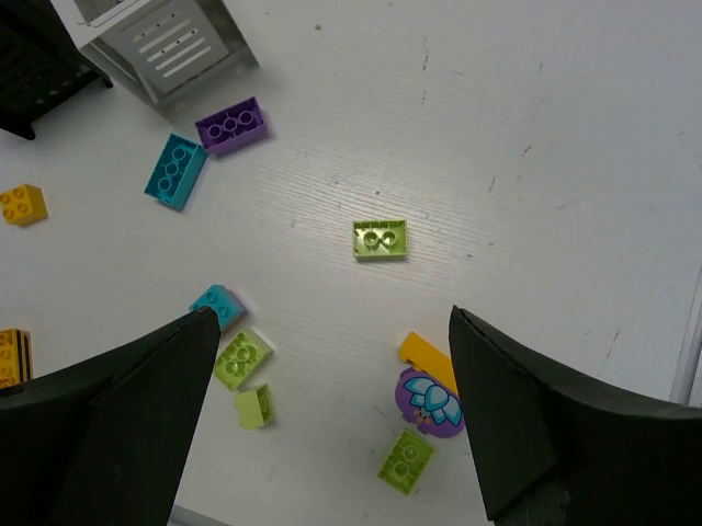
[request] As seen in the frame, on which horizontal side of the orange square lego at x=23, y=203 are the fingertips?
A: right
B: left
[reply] A: right
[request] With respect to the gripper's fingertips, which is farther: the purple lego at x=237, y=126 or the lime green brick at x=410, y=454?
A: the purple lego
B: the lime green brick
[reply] A: the purple lego
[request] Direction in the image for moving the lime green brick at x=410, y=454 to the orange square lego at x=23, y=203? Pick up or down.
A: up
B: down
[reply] A: up
